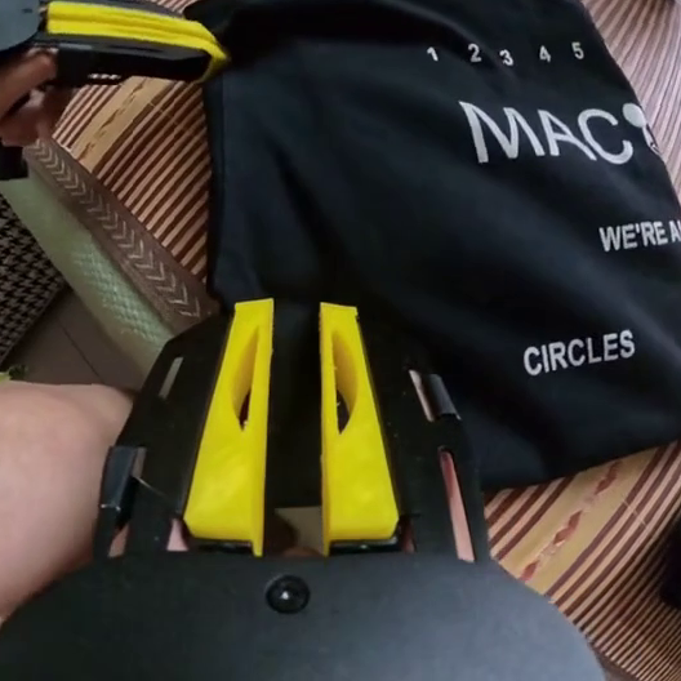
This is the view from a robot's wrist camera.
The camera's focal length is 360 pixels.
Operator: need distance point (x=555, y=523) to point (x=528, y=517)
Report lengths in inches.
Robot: 0.8
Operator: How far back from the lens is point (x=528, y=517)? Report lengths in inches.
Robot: 7.6
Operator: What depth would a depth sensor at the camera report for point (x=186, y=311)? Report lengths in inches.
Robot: 8.9
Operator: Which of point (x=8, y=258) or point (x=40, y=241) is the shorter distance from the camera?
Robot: point (x=40, y=241)
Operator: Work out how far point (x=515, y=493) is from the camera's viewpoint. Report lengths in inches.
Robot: 7.7
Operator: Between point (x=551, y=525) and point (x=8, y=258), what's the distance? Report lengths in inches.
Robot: 38.0
